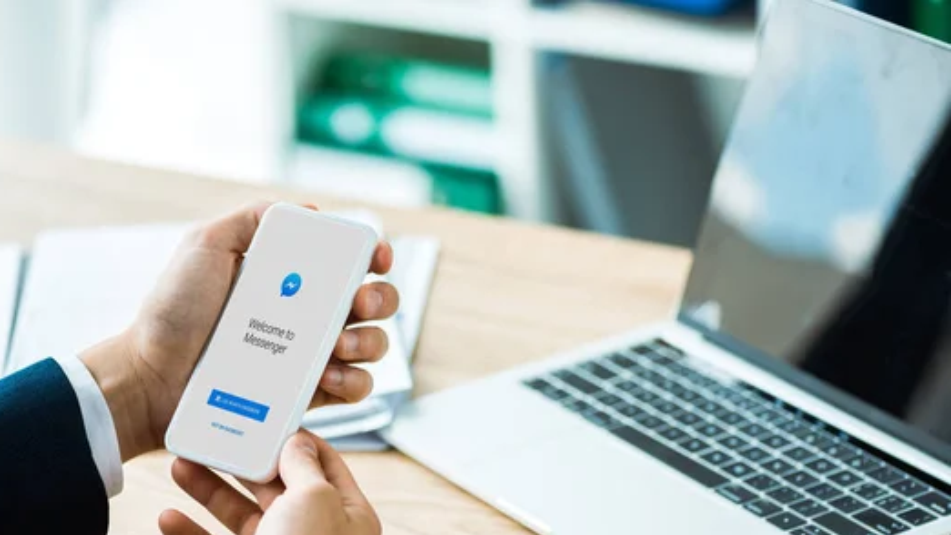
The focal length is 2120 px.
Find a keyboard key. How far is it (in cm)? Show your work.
Pixel: (671, 457)
Endpoints: (611, 430), (722, 483)
Size in the image = √((722 - 611)² + (483 - 430)²) = 123 px
Real size ≈ 7.1 cm
Distance = focal length · real size / size in the image = 2120 · 7.1 / 123 = 122.4 cm
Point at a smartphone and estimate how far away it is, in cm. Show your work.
Pixel: (272, 343)
Endpoints: (210, 466), (330, 219)
Size in the image = √((330 - 210)² + (466 - 219)²) = 275 px
Real size ≈ 15.3 cm
Distance = focal length · real size / size in the image = 2120 · 15.3 / 275 = 117.9 cm
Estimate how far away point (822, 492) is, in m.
1.191
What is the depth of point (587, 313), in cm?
140.6
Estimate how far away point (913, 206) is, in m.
1.214
